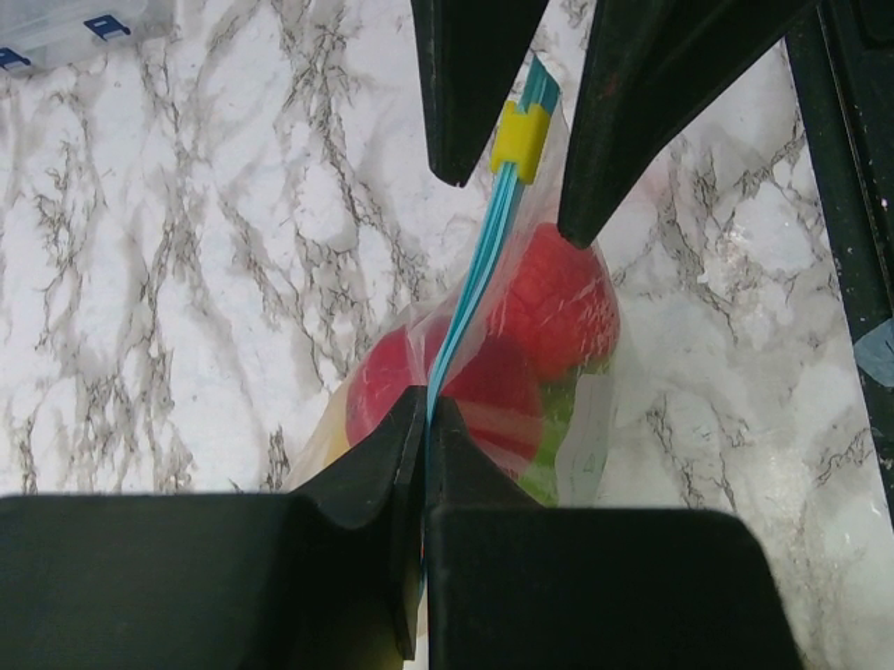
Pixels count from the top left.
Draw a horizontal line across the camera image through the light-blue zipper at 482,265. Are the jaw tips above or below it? In the camera image, the jaw tips are below the light-blue zipper at 482,265.
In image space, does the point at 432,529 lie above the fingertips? No.
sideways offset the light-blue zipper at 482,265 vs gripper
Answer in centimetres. 1.3 cm to the right, roughly.
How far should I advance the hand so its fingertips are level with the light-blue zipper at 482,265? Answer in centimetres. About 0.7 cm, forward only.
